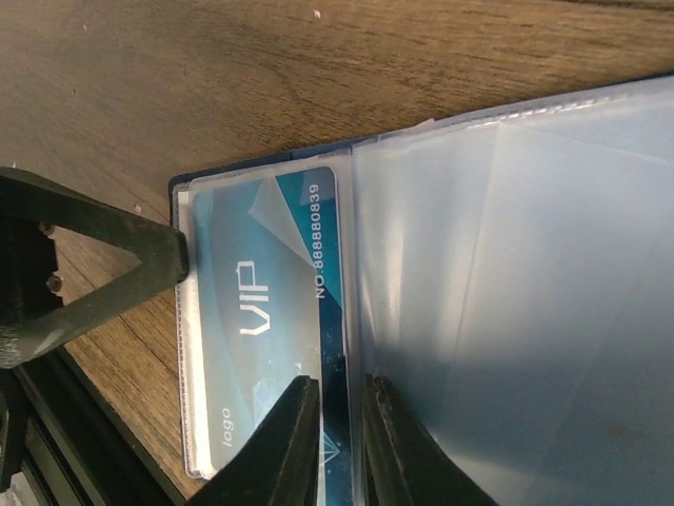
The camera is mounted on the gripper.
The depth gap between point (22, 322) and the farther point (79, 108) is 5.8cm.
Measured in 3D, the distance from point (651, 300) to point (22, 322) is 16.7cm.
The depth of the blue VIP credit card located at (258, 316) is 11.0cm.
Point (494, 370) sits 8.0cm from the camera.
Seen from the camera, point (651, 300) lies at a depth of 6.5cm.
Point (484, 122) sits 8.2cm from the camera.
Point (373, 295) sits 9.3cm from the camera.
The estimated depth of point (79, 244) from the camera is 19.5cm.
